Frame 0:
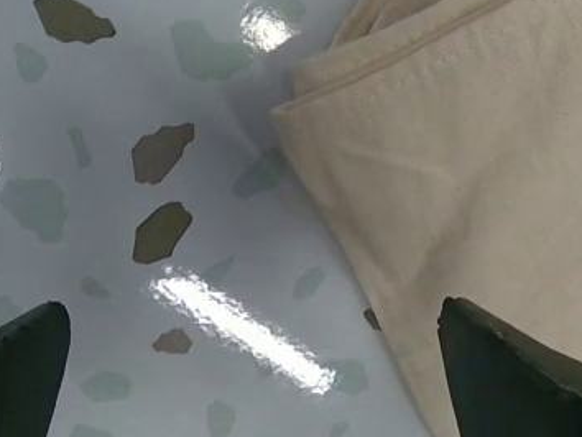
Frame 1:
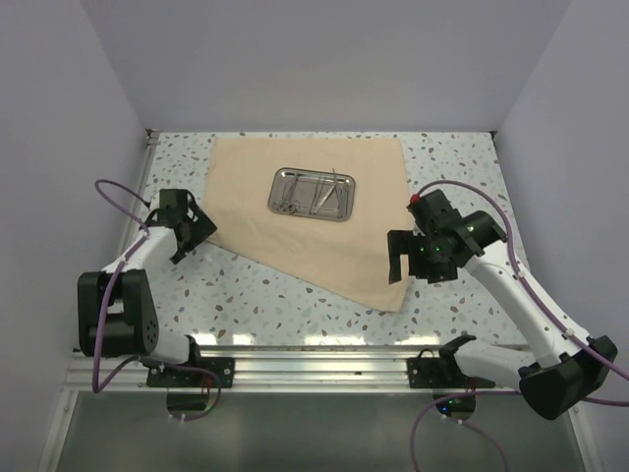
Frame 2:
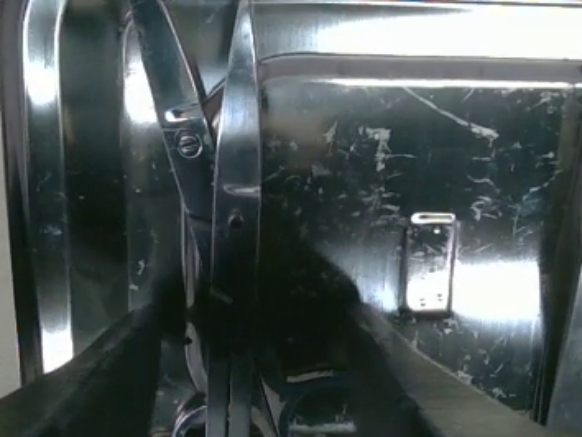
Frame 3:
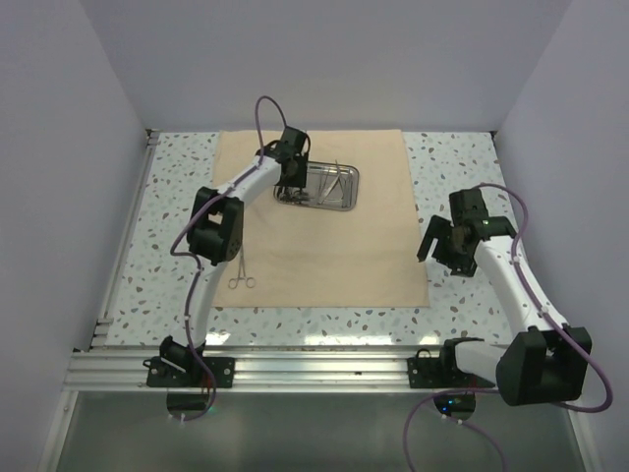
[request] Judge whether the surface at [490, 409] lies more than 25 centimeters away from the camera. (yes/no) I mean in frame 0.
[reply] no
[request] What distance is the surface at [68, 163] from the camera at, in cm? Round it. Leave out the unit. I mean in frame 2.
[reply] 14
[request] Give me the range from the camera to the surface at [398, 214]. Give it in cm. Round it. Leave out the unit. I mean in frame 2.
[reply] 15
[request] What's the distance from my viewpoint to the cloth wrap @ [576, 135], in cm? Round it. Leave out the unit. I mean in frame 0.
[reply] 17
